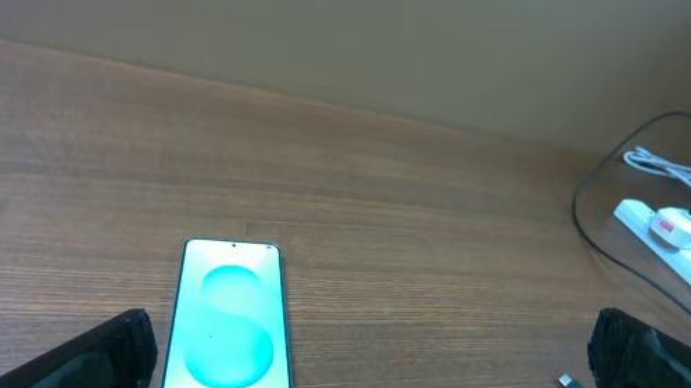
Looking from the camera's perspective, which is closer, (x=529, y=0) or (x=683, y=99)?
(x=529, y=0)

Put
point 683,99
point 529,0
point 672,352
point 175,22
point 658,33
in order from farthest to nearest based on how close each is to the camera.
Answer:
1. point 683,99
2. point 658,33
3. point 529,0
4. point 175,22
5. point 672,352

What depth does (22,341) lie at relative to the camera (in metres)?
0.253

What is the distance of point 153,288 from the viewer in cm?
30.3

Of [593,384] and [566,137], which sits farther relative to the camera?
[566,137]

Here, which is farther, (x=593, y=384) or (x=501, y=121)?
(x=501, y=121)

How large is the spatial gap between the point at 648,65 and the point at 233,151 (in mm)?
696

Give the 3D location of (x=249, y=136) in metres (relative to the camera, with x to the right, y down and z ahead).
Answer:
(-0.104, -0.063, 0.497)

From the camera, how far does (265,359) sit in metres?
0.273

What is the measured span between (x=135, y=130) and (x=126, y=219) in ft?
0.435

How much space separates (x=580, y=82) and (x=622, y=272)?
0.360 m

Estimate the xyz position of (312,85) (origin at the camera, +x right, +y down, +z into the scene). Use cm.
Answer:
(-4.4, -15.2, 62.4)

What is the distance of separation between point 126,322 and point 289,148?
41.7cm

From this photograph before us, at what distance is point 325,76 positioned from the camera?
2.034ft

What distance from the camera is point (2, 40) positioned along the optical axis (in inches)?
20.14

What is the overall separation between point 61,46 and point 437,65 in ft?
1.563

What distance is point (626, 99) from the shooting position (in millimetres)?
748

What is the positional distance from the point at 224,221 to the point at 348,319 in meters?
0.131

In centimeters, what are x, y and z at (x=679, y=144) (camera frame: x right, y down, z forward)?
(66.5, -9.8, 84.1)

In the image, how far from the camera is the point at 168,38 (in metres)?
0.552

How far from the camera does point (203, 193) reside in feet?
1.303

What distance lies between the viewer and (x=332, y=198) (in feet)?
1.458

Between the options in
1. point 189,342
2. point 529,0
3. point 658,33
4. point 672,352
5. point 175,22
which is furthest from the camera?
point 658,33
